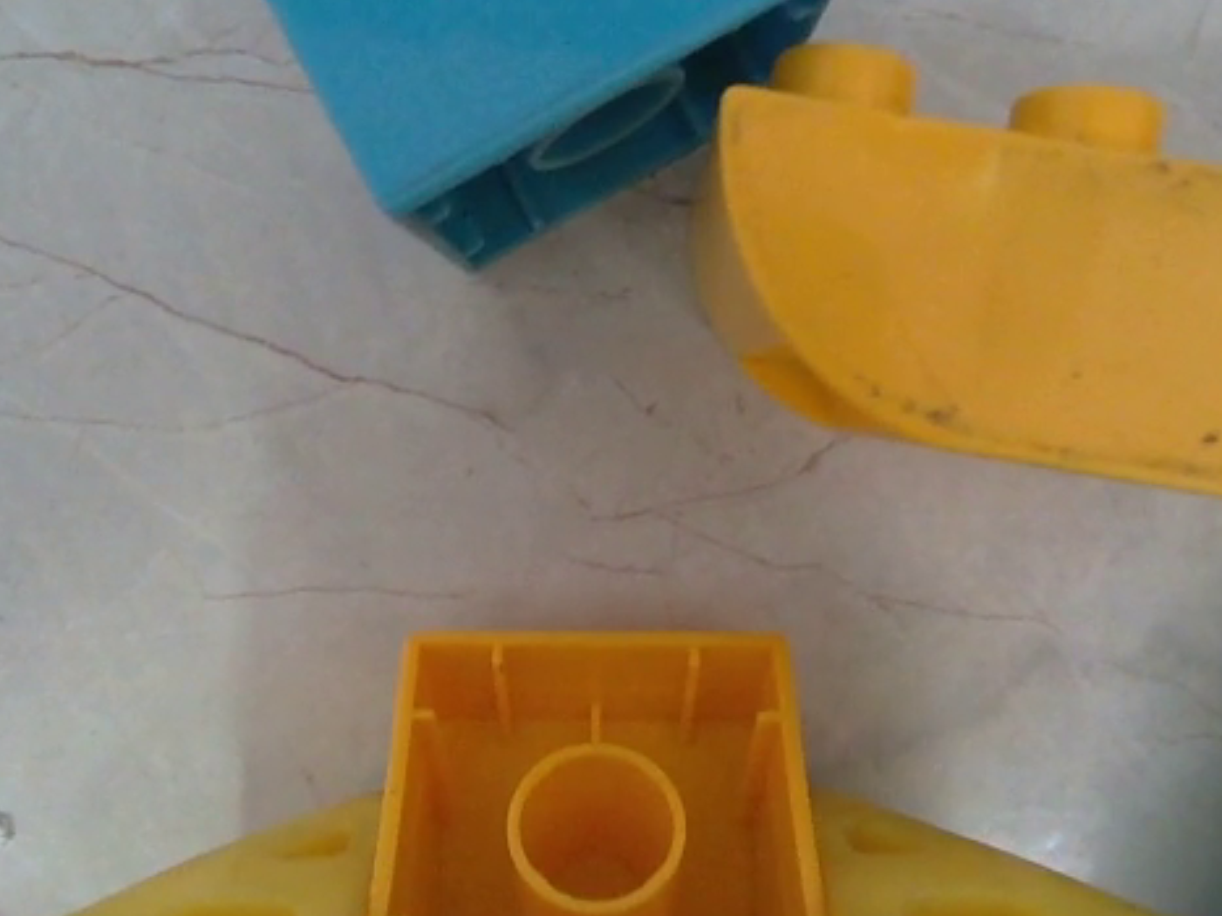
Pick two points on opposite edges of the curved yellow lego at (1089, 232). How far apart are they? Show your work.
Actual size ≈ 2.3 cm
Edges: (1051, 464), (1114, 89)
Apparent size = sqrt((1114 - 1051)^2 + (464 - 89)^2) = 380 px
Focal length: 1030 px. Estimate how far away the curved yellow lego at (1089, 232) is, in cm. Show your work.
Depth = focal length * actual size / apparent size = 1030 * 2.3 / 380 = 6.2 cm
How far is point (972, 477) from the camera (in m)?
0.092
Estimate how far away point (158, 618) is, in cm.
9.5
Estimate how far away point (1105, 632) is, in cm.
9.2
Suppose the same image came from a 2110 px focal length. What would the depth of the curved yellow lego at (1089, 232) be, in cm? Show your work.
Depth = focal length * actual size / apparent size = 2110 * 2.3 / 380 = 12.8 cm
